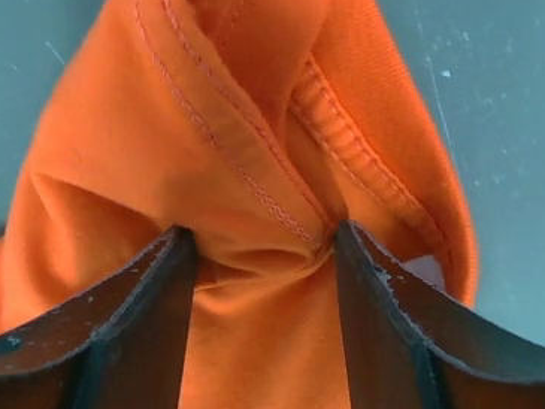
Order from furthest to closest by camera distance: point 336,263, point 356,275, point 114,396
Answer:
point 336,263, point 356,275, point 114,396

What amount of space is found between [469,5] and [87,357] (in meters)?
0.11

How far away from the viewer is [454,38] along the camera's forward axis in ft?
0.43

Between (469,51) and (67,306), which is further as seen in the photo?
(469,51)

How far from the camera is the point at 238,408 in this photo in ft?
0.54

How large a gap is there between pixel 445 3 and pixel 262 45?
4.3cm

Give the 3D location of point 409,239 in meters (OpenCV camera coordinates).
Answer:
(0.034, 0.009, 0.147)

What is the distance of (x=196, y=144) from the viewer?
0.393ft

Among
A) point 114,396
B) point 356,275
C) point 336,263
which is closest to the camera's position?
point 114,396

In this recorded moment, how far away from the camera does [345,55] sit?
0.13 meters

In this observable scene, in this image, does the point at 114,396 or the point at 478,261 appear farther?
the point at 478,261

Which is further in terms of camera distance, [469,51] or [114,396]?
[469,51]

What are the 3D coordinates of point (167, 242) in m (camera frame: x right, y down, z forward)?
(-0.022, 0.008, 0.123)

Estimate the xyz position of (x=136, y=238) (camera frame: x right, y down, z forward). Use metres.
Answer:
(-0.031, 0.008, 0.136)

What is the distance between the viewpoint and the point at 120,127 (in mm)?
121

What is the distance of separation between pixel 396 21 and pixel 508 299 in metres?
0.09

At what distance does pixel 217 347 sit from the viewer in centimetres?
15.4

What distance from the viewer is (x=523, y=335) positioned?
0.556ft

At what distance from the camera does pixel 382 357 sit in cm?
8.8

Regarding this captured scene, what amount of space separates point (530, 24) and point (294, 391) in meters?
0.11

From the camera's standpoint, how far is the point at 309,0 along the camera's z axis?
0.397ft

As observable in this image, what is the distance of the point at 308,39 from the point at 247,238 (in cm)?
4.6
